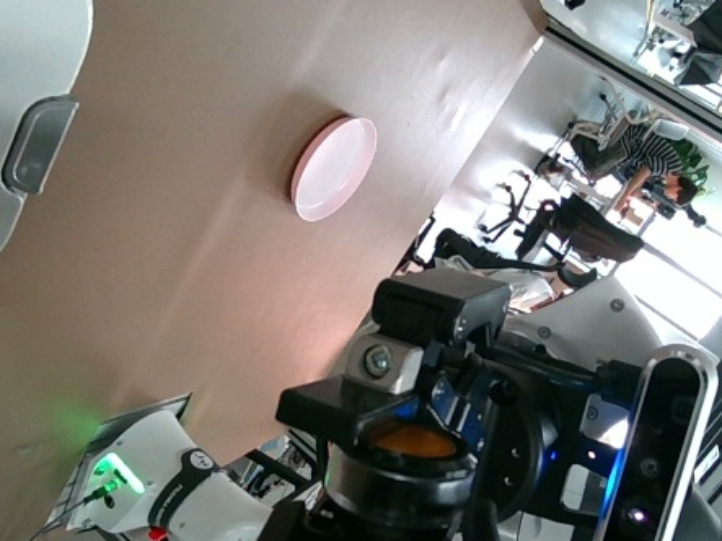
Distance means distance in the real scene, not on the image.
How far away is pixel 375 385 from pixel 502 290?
9.2 cm

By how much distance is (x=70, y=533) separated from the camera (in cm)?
103.0

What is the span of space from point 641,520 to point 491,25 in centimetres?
106.8

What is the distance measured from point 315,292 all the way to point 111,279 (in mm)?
549

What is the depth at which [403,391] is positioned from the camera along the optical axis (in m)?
0.175

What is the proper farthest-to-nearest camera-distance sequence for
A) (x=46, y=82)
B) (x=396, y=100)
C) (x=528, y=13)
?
(x=528, y=13) → (x=396, y=100) → (x=46, y=82)

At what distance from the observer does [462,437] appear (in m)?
0.154

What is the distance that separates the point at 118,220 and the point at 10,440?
1.039 feet

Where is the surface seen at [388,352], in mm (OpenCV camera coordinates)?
(8, 24, 182)

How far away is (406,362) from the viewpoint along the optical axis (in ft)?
0.583

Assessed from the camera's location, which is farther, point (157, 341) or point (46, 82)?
point (157, 341)

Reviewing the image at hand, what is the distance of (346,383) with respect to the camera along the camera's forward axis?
0.590 ft

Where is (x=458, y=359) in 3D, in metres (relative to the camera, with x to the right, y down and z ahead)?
(0.035, 0.031, 0.220)

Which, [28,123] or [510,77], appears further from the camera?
[510,77]

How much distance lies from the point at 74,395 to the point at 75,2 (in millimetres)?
615

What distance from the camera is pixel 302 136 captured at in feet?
2.986

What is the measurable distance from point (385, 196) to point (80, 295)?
668mm

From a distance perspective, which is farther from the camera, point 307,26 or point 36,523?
point 36,523

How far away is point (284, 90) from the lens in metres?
0.819

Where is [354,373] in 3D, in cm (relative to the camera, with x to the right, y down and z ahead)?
(-0.2, 3.0, 18.2)

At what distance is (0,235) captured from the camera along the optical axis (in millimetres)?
407

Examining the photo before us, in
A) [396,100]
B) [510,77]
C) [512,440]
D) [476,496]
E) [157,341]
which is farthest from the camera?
[510,77]

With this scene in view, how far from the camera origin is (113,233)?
2.400ft
